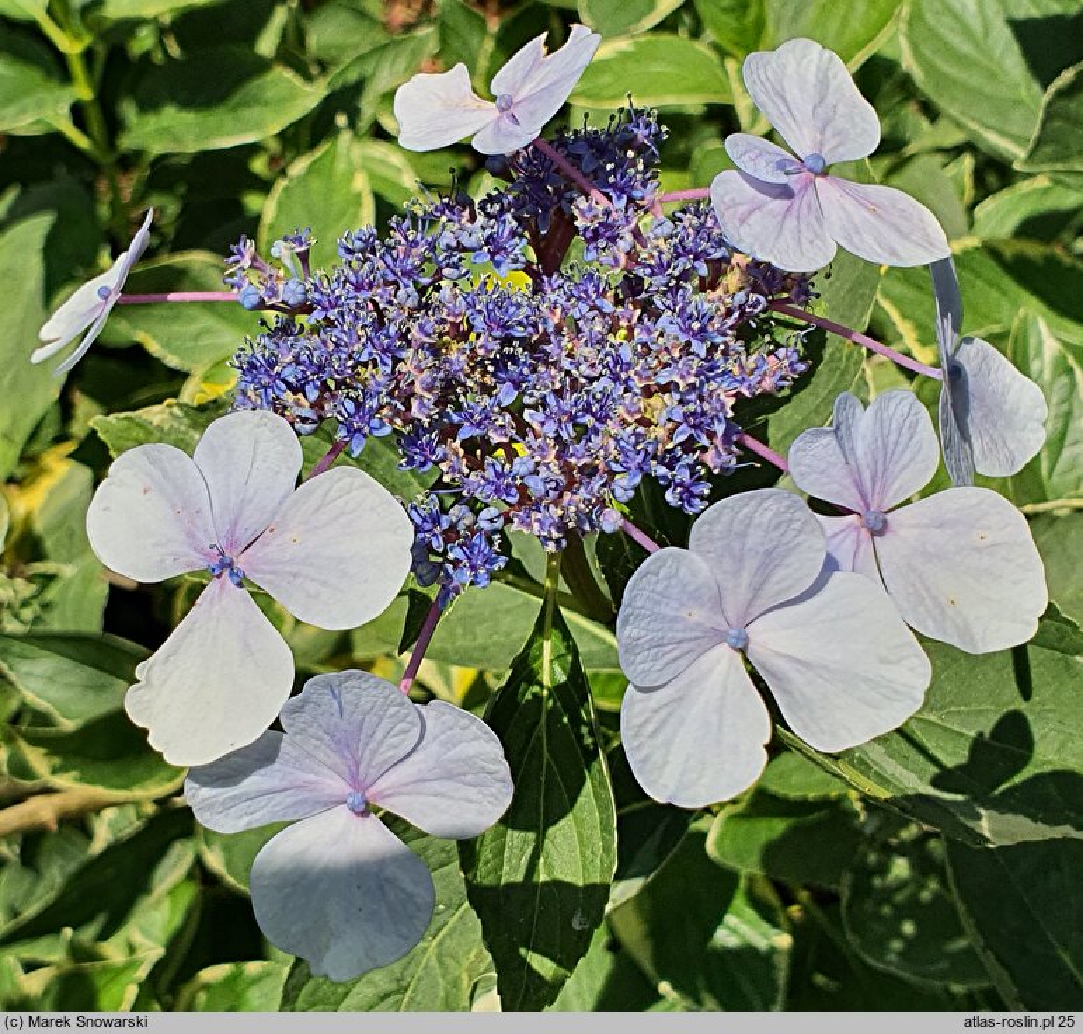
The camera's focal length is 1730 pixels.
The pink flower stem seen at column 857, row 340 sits 21.1 cm from the camera.
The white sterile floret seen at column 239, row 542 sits 20.0 cm from the camera.
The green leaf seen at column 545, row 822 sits 22.7 cm from the camera.
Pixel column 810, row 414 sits 24.4 cm from the camera.
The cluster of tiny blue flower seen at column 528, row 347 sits 20.6 cm from the camera.
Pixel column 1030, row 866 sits 26.9 cm from the camera.
